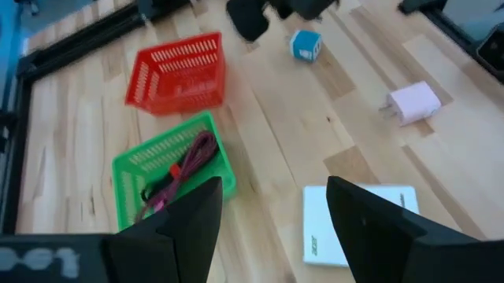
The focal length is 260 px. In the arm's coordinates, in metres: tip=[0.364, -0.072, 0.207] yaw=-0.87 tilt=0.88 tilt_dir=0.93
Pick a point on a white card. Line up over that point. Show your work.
White card: at (321, 226)
Spot straight below the gripper: (312, 246)
Offset right in the image ≈ 0.013 m
Offset up in the image ≈ 0.020 m
Image right, in the arm's axes = (cos(yaw), sin(yaw)) = (cos(-0.87), sin(-0.87)) = (0.645, -0.764)
Image up, in the arm's axes = (-sin(yaw), cos(yaw)) = (0.764, 0.645)
Move = offset right * image right + offset up * image up = 0.013 * (0.645, -0.764) + 0.020 * (0.764, 0.645) = (0.024, 0.003) m
Target = tip + move = (0.364, -0.072) + (0.024, 0.003) = (0.388, -0.069) m
Distance to move = sqrt(0.024^2 + 0.003^2) = 0.024 m
Lined up before the move (within 0.02 m)? 0.024 >= 0.02, so no
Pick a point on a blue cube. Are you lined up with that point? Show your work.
Blue cube: at (305, 44)
Spot straight below the gripper: (312, 246)
Offset right in the image ≈ 0.022 m (measured parallel to the ground, though from here the point appears left of the landing spot)
Offset up in the image ≈ 0.274 m
Image right, in the arm's axes = (cos(yaw), sin(yaw)) = (cos(-0.87), sin(-0.87)) = (0.645, -0.764)
Image up, in the arm's axes = (-sin(yaw), cos(yaw)) = (0.764, 0.645)
Move = offset right * image right + offset up * image up = 0.022 * (0.645, -0.764) + 0.274 * (0.764, 0.645) = (0.224, 0.160) m
Target = tip + move = (0.364, -0.072) + (0.224, 0.160) = (0.588, 0.088) m
Distance to move = sqrt(0.224^2 + 0.160^2) = 0.275 m
Lined up (within 0.02 m)? 0.275 >= 0.02, so no
